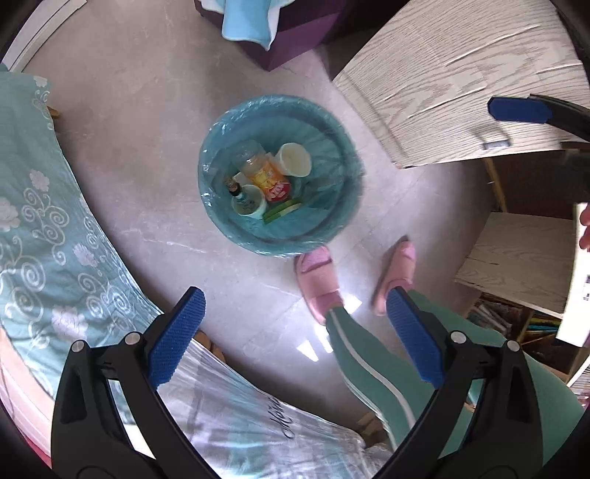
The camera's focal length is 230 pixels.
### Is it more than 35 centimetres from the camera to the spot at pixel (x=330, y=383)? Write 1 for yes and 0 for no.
1

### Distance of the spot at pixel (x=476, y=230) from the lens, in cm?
Approximately 82.2 centimetres.

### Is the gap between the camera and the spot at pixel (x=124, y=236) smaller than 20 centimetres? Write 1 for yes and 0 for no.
0

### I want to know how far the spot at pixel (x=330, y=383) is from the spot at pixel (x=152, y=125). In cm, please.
Approximately 103.5 centimetres.

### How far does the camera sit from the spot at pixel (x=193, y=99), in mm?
Approximately 498 millimetres.

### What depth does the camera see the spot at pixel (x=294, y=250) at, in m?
Approximately 0.335 metres.

